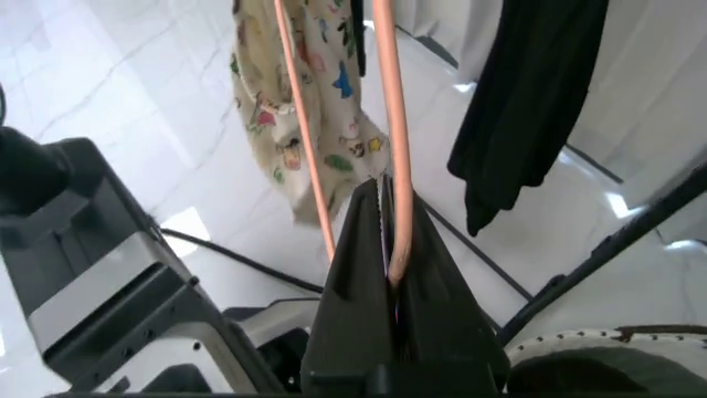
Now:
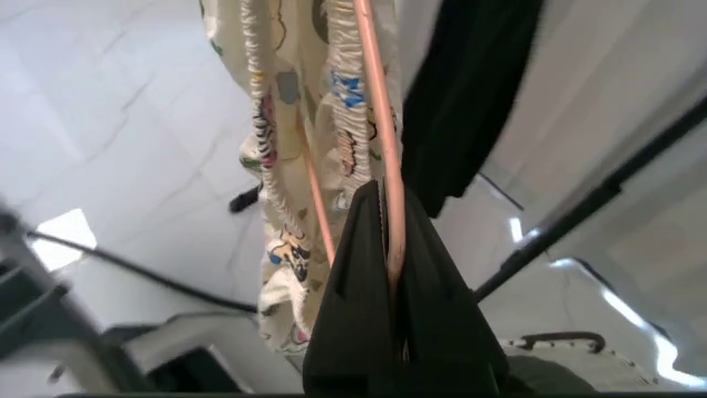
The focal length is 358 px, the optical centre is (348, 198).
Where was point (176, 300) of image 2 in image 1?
[277, 287]
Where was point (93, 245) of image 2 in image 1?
[207, 239]
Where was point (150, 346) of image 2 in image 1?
[259, 326]
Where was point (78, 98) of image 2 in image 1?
[186, 114]
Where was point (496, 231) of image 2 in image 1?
[593, 210]
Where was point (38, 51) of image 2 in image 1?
[153, 77]
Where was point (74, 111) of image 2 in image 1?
[184, 125]
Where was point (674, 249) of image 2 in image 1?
out of view
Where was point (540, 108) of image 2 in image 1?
[644, 70]
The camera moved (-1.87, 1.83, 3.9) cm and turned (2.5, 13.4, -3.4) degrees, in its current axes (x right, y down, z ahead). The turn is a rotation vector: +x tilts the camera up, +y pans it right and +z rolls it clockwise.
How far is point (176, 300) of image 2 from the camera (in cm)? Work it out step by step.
In image 1: (277, 287)
Lens distortion: small
Without the rotation = (277, 287) rotated by (-2.5, -13.4, 3.4) degrees = (176, 304)
Disparity in y = 304 − 300 = 4 px, too small to triangulate
Depth ≈ 100.9 cm
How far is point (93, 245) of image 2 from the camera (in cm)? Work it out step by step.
In image 1: (207, 239)
Lens distortion: small
Without the rotation = (207, 239) rotated by (-2.5, -13.4, 3.4) degrees = (94, 249)
Disparity in y = 249 − 245 = 4 px, too small to triangulate
Depth ≈ 106.2 cm
